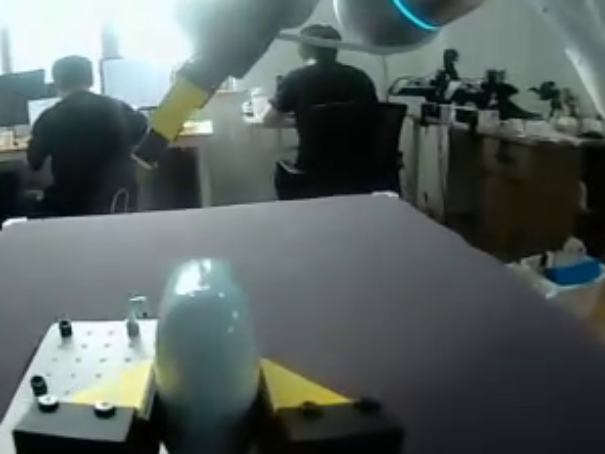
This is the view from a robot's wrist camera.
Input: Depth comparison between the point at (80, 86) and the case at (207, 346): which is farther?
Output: the point at (80, 86)
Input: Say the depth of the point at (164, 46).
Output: around 2.40 meters
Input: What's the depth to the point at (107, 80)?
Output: around 1.92 meters
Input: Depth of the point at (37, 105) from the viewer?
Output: around 1.85 meters
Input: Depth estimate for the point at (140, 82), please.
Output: around 2.02 meters
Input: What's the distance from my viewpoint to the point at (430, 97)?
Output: around 2.20 meters
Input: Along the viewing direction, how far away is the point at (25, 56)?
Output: around 2.18 meters
